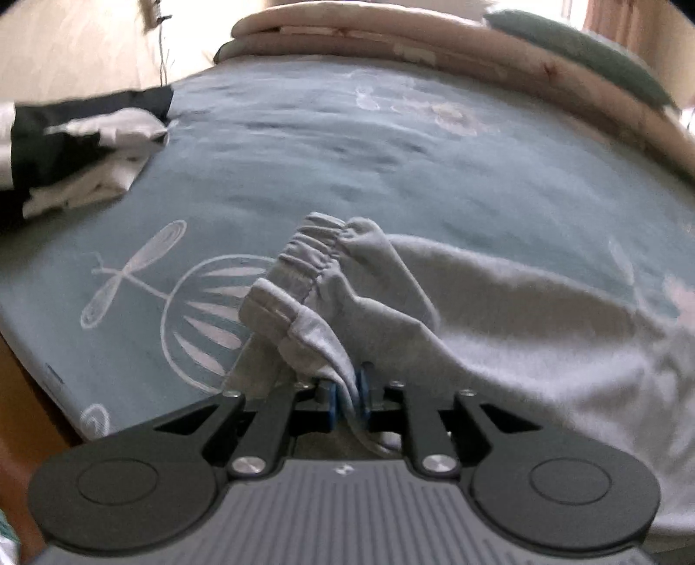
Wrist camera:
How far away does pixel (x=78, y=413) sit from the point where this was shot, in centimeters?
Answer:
14.0 cm
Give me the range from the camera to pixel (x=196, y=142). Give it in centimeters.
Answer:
34.3 cm
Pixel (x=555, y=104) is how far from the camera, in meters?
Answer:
0.643 m
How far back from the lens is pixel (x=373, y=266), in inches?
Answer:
6.7 in
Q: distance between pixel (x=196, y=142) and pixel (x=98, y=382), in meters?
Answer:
0.310 m
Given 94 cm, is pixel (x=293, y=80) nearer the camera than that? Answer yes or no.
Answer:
yes
